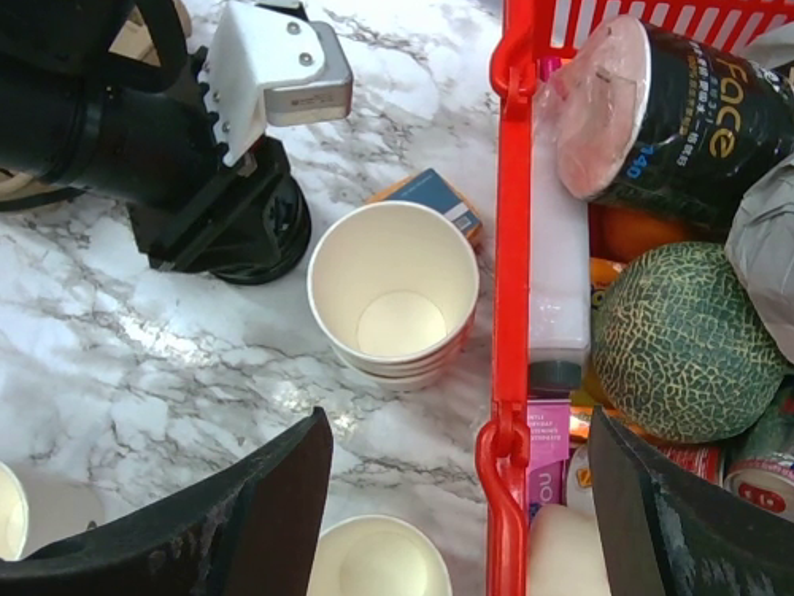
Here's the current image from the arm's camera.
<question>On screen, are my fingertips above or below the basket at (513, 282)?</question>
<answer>below</answer>
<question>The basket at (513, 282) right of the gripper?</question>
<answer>yep</answer>
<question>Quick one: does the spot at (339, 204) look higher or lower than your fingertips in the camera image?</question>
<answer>higher</answer>
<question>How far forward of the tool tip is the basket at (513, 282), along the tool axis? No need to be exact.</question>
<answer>approx. 10 cm</answer>
